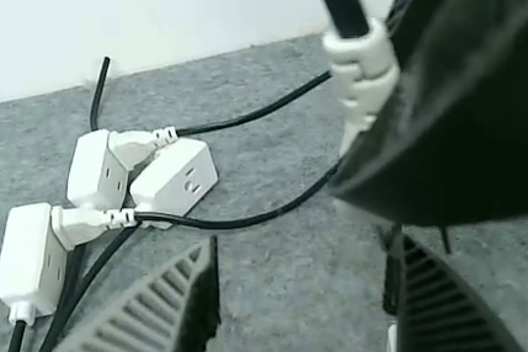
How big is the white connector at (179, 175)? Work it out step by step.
Physical size ≈ 5.1 cm
Edges: (144, 211), (207, 148)
Size in pixels = √((207 − 144)² + (211 − 148)²) = 89 px
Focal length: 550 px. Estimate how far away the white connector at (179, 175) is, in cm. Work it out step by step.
Distance from the camera = focal length × physical size / size in pixels = 550 × 5.1 / 89 = 31.5 cm
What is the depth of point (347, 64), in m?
0.087
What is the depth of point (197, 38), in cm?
45.8
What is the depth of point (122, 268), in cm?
28.3
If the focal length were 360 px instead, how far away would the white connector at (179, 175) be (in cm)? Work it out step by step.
Distance from the camera = focal length × physical size / size in pixels = 360 × 5.1 / 89 = 20.6 cm
